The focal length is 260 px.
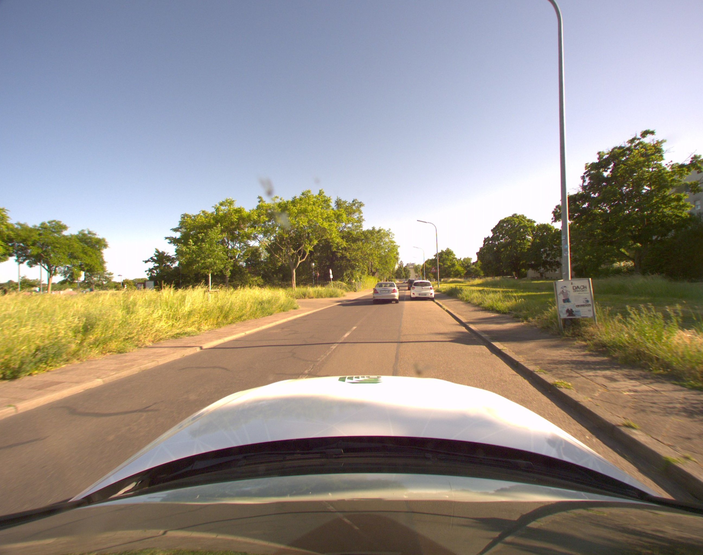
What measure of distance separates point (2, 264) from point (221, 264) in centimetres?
2659

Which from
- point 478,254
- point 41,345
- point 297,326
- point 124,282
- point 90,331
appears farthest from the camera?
point 124,282

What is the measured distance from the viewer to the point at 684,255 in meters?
26.3

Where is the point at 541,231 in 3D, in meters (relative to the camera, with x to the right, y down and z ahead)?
(45.81, -10.80, 65.20)

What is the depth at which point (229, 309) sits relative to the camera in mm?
10971

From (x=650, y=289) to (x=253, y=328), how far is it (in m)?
18.9

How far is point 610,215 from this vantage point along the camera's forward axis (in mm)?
20641

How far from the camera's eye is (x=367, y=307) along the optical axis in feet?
52.6

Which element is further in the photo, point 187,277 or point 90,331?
point 187,277

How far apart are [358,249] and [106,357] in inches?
1335

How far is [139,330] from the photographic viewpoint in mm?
7121

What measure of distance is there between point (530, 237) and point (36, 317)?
244ft

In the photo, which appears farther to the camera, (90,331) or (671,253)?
(671,253)

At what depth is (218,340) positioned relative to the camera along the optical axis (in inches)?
294

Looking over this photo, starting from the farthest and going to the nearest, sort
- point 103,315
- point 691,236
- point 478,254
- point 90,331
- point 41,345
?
point 478,254 → point 691,236 → point 103,315 → point 90,331 → point 41,345

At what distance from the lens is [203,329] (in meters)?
8.81

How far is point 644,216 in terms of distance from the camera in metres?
19.2

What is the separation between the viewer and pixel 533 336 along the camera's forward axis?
20.6 ft

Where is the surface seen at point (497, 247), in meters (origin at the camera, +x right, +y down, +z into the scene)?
(33.66, -6.86, 62.99)

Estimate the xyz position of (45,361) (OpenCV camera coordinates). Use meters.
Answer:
(-5.91, 1.60, 5.00)

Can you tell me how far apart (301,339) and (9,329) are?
18.2 ft

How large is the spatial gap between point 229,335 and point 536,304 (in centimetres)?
1105

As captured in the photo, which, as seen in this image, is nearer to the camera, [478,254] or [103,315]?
[103,315]
